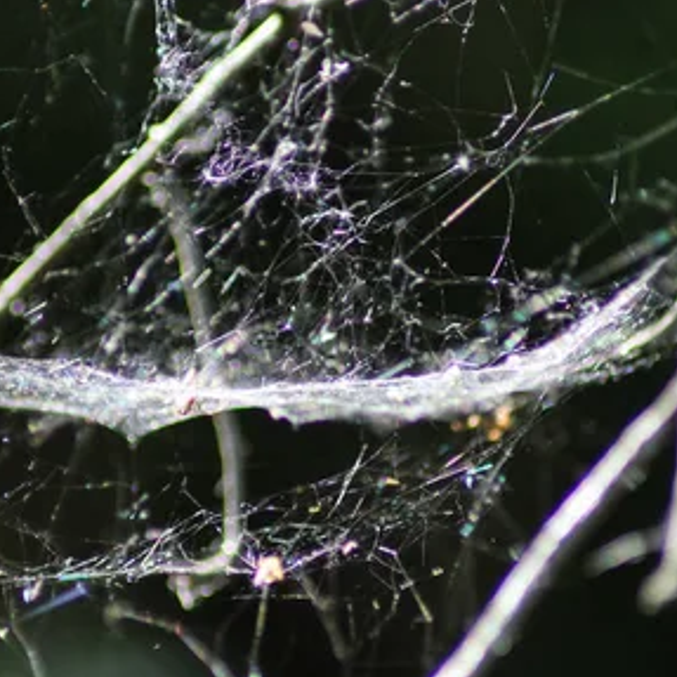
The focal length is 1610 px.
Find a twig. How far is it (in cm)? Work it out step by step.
Position in the image: (208, 371)
Opposite edges: (166, 173), (218, 588)
Apparent size = sqrt((218 - 166)^2 + (588 - 173)^2) = 418 px
Actual size: about 7.0 cm
Distance from the camera = focal length * actual size / apparent size = 1610 * 7.0 / 418 = 27.0 cm
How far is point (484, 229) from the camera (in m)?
0.30
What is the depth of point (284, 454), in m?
0.35
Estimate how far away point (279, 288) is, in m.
0.29
